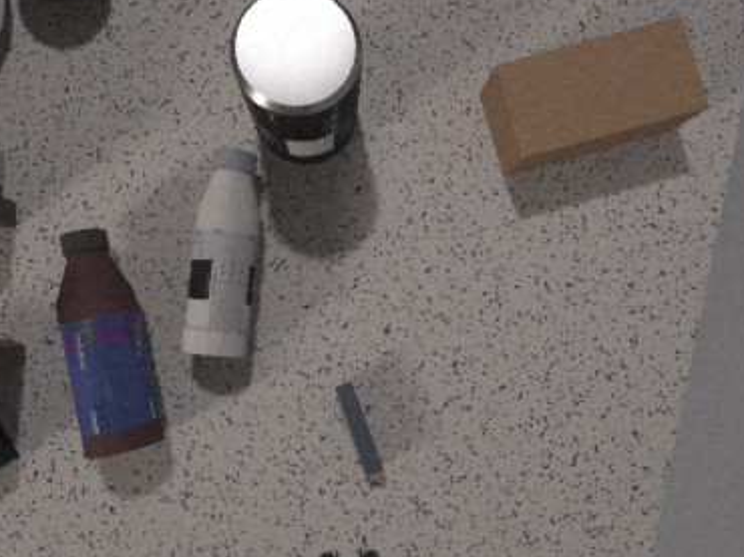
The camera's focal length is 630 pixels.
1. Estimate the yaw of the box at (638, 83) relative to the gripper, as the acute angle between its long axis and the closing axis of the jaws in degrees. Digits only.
13
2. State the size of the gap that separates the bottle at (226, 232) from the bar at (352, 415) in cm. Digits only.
6.5
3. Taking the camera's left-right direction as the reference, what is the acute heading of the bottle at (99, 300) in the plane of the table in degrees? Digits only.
77
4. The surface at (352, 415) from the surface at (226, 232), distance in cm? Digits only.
14.9
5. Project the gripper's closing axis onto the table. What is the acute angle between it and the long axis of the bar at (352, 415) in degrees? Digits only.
72
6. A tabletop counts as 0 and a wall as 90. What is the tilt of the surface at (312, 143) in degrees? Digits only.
90
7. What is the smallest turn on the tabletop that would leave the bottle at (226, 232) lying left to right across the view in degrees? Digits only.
84
